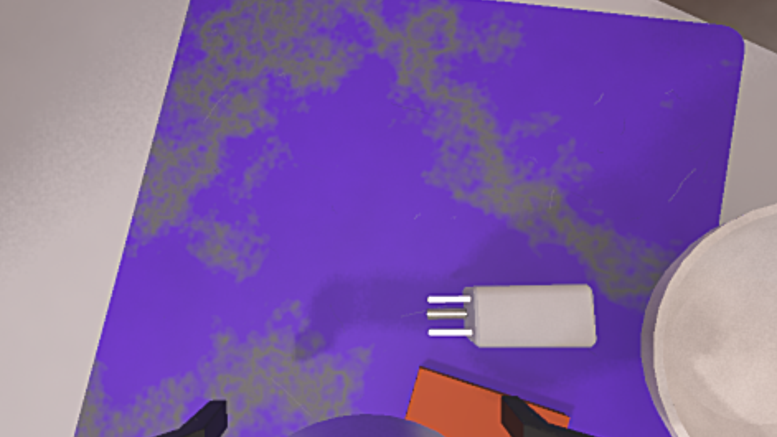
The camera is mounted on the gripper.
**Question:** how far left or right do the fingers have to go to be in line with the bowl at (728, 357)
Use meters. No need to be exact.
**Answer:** 0.15 m right, approximately.

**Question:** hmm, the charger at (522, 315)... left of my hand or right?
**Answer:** Right!

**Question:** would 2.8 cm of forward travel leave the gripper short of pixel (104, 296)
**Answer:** Yes.

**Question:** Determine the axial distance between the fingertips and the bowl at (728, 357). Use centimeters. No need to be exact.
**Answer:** About 1 cm along the axis.

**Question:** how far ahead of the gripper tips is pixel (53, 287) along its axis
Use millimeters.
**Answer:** Approx. 59 mm.

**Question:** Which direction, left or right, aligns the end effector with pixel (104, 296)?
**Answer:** It's left for pixel (104, 296).

